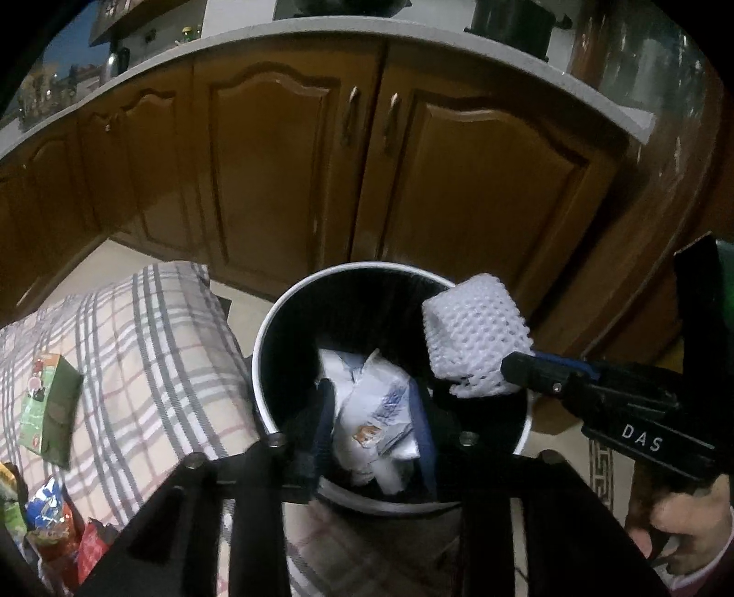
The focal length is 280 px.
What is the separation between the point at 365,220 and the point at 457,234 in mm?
176

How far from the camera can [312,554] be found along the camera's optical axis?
11.3 cm

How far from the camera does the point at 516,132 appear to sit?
0.340m

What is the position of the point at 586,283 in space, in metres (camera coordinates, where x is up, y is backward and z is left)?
(0.058, -0.477, -0.456)

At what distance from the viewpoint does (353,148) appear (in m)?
0.444

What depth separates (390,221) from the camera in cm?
52.0

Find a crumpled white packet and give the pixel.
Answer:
(368, 404)

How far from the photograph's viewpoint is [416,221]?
50.4 centimetres

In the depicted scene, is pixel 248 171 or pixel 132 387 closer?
pixel 132 387

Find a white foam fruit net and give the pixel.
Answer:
(476, 329)

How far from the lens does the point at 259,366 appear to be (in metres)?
0.157

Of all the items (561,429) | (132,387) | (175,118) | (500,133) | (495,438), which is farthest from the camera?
(561,429)

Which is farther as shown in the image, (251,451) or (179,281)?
(179,281)

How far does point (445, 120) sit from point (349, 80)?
17.2 cm

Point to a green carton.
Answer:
[50,408]

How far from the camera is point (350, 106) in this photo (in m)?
0.391

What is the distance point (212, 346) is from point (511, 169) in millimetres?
472

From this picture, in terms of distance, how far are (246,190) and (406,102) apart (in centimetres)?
40.9

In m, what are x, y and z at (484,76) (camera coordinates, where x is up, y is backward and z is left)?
(0.351, -0.295, -0.170)

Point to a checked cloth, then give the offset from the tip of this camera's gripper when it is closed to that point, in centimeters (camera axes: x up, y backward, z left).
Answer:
(150,349), offset (0.7, -3.4, 16.1)

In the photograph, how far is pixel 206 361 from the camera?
7.29 inches
